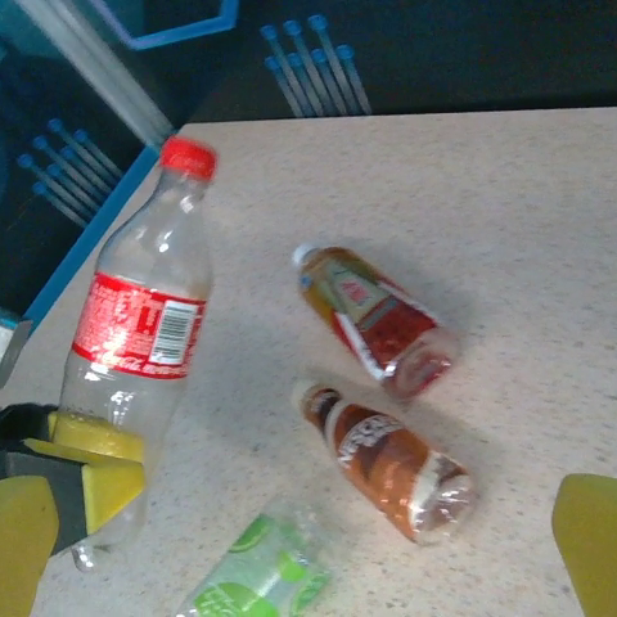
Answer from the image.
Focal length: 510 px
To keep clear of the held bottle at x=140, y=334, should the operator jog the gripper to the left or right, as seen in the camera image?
right
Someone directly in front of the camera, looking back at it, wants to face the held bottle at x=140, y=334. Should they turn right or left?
right
